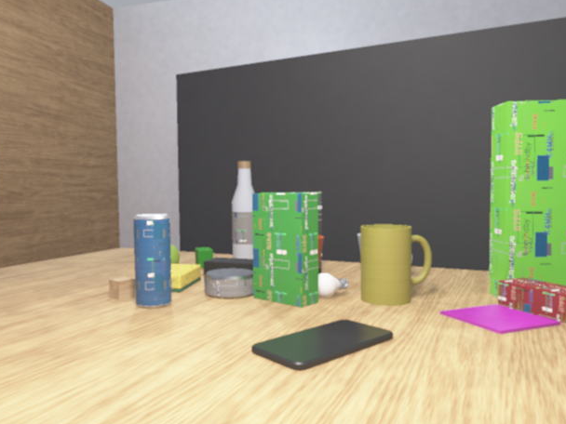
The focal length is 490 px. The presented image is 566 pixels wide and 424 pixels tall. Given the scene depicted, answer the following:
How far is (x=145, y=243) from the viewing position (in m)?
0.68

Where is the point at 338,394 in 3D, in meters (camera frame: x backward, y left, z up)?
(-0.414, -0.046, -0.153)

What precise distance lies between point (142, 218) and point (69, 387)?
0.993ft

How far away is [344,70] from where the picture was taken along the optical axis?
1406 millimetres

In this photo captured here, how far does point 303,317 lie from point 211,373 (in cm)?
21.9

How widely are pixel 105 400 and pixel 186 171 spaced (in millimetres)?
1295

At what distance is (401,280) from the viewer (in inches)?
28.41

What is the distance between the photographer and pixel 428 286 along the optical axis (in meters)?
0.85

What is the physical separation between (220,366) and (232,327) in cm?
13.1

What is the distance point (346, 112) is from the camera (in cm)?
141.0

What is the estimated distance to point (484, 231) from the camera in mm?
1285

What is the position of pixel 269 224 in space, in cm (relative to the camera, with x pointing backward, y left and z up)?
(-73.4, 2.1, -1.9)

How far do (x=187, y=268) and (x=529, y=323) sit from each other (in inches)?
20.78

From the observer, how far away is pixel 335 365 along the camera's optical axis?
1.575 ft

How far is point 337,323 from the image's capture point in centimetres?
59.9

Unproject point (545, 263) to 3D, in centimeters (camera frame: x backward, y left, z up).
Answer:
(-75.0, -38.1, -7.5)

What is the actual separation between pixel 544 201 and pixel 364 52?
780 mm

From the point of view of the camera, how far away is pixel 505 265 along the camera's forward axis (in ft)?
2.46
